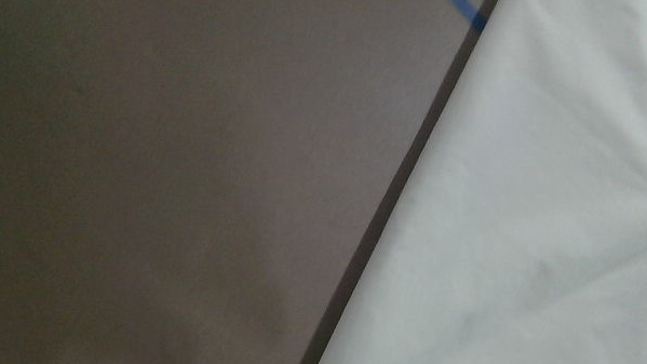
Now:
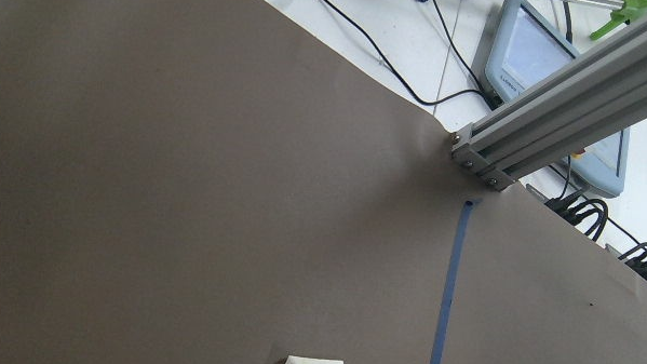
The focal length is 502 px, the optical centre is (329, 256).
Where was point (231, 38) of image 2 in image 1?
out of view
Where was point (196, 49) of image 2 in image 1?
out of view
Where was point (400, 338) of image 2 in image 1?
out of view
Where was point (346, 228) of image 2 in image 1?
out of view
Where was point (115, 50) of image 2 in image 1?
out of view
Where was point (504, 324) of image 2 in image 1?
out of view
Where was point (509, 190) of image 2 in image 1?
out of view
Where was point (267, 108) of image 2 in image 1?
out of view
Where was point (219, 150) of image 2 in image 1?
out of view
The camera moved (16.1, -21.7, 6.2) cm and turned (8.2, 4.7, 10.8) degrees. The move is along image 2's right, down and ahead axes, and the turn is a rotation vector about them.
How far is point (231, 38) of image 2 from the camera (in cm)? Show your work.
Same point in image 1: out of view, so can't triangulate
Depth by eye ≈ 31.2 cm
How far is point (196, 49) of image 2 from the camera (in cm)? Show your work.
Same point in image 1: out of view, so can't triangulate
Depth by eye ≈ 29.8 cm
